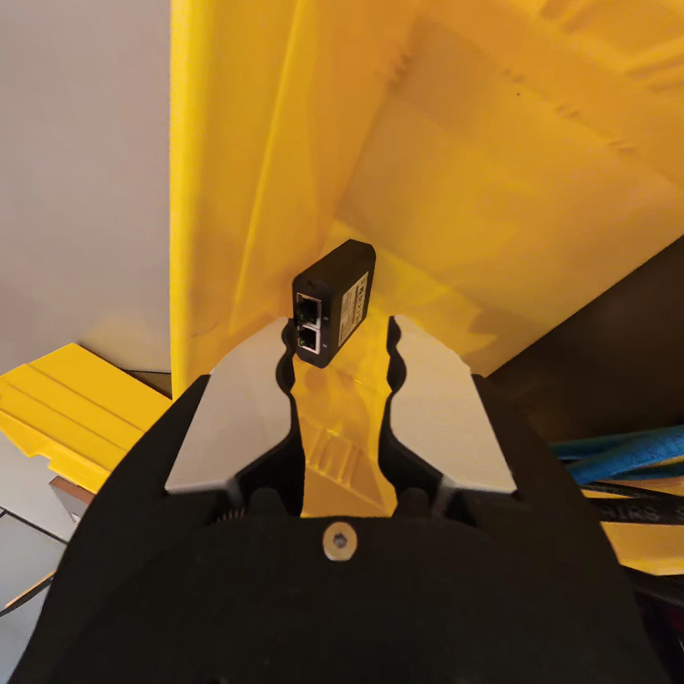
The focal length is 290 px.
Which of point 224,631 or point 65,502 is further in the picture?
point 65,502

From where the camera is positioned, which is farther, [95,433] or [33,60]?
[95,433]

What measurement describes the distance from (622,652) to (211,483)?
0.236 feet

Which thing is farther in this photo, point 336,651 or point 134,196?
point 134,196

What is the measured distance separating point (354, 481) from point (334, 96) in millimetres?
190

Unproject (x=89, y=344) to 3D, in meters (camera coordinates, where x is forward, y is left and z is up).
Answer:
(0.361, 0.318, -0.003)

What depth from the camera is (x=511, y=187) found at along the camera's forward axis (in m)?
0.123

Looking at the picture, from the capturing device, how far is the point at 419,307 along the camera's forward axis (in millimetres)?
173

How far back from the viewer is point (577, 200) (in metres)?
0.119

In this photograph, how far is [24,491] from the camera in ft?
10.820

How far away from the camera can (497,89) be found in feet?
0.350

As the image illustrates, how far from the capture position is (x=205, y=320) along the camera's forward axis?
0.323 feet

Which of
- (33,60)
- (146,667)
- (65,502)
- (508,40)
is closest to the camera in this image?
(146,667)

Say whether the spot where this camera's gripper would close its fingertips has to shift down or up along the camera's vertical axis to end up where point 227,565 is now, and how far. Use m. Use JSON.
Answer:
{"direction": "down", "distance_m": 0.046}

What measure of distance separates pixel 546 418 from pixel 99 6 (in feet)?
1.077

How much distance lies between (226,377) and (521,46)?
149 millimetres

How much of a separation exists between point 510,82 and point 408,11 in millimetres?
43

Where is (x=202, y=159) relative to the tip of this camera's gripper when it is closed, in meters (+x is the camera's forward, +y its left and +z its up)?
(-0.083, 0.029, 0.028)

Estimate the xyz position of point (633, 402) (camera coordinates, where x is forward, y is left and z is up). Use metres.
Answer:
(0.162, -0.165, -0.034)

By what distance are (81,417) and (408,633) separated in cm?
41.3

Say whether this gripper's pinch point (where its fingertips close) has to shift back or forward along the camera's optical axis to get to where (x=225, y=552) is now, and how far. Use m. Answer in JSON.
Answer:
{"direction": "back", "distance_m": 0.095}

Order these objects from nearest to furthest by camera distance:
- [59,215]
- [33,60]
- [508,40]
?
[508,40]
[33,60]
[59,215]

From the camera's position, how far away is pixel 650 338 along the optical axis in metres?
0.140

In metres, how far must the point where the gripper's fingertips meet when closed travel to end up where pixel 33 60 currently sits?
0.226

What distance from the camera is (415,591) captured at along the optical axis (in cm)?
4.3

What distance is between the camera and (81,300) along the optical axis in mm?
300

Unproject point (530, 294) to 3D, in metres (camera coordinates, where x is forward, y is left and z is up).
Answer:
(0.148, -0.097, 0.024)
